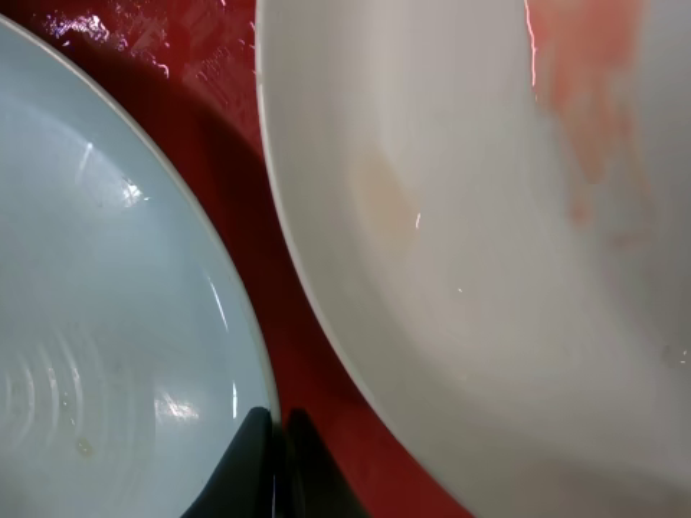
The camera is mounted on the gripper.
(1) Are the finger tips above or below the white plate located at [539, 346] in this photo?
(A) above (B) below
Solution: (B) below
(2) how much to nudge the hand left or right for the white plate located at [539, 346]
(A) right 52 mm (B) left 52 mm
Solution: (A) right 52 mm
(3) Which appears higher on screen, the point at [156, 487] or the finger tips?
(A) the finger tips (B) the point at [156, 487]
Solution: (A) the finger tips
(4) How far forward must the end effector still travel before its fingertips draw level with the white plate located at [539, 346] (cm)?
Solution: 0.5 cm
